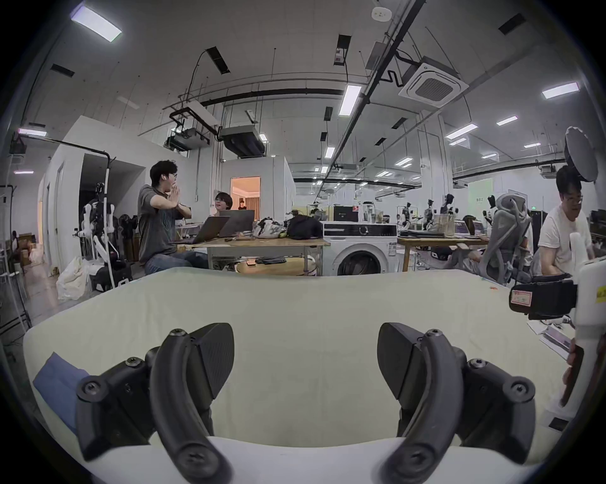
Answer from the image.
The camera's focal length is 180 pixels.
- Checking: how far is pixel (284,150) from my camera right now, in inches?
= 306.5
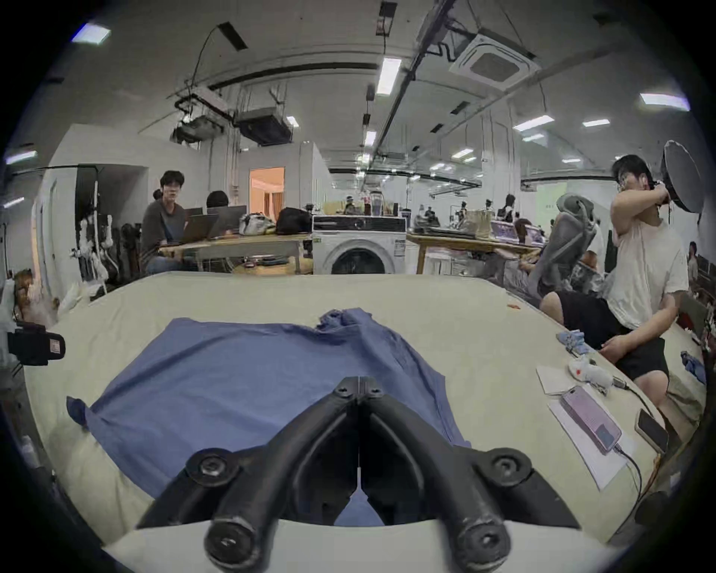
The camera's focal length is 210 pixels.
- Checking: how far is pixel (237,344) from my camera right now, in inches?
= 16.0
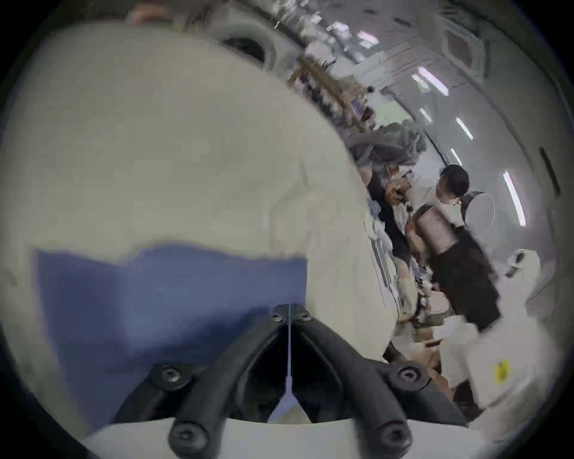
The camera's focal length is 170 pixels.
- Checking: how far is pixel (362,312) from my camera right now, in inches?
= 12.2
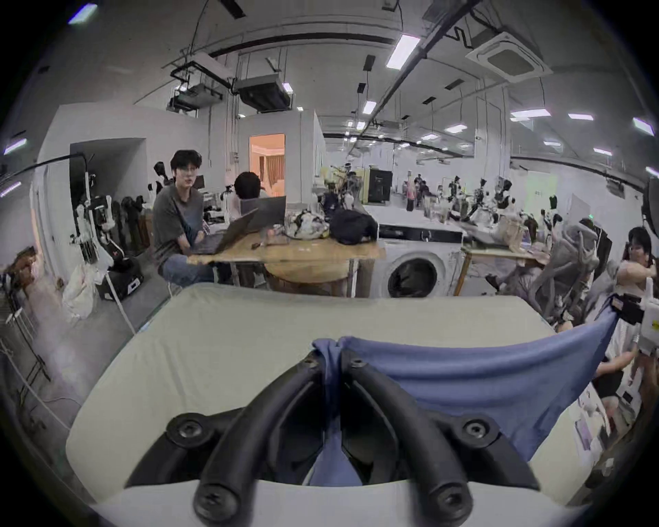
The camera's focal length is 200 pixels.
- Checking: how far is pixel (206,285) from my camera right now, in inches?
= 35.4
